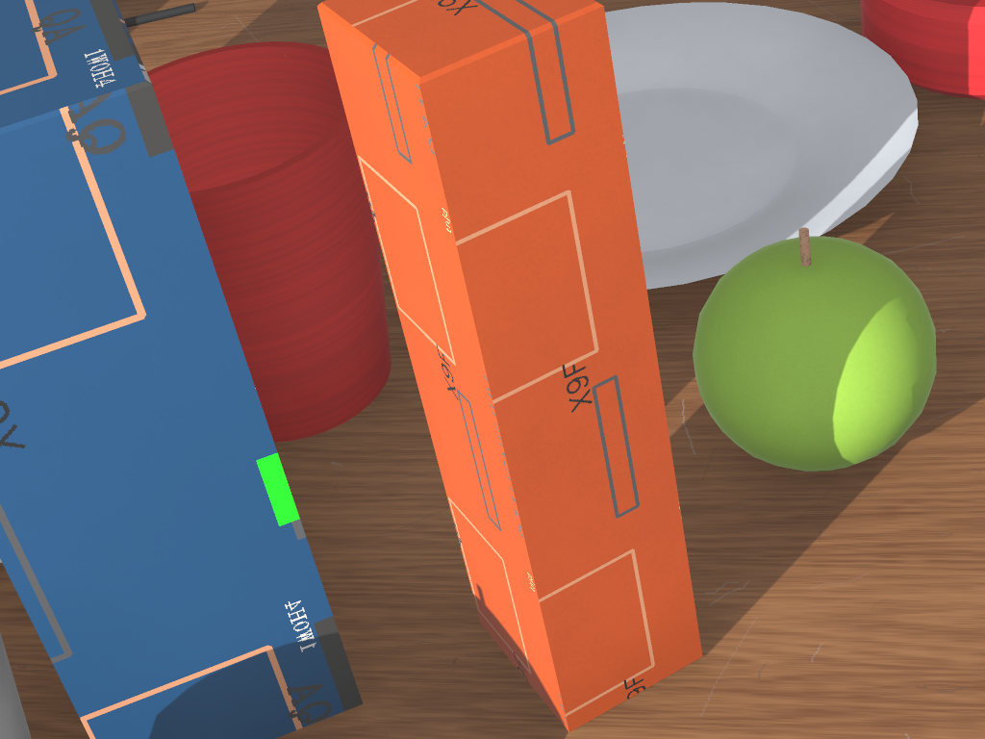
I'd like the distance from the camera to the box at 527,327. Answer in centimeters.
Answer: 32.7 centimeters
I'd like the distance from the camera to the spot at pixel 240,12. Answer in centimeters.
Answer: 74.2 centimeters
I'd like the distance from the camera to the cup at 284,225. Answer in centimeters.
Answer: 44.6 centimeters
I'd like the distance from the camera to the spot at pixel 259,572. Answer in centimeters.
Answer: 37.8 centimeters
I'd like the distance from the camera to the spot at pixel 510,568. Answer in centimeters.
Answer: 37.6 centimeters
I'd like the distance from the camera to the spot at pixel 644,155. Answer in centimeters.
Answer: 58.1 centimeters
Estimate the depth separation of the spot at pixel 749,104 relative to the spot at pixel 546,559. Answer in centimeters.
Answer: 23.4 centimeters
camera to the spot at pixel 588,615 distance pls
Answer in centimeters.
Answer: 37.6 centimeters
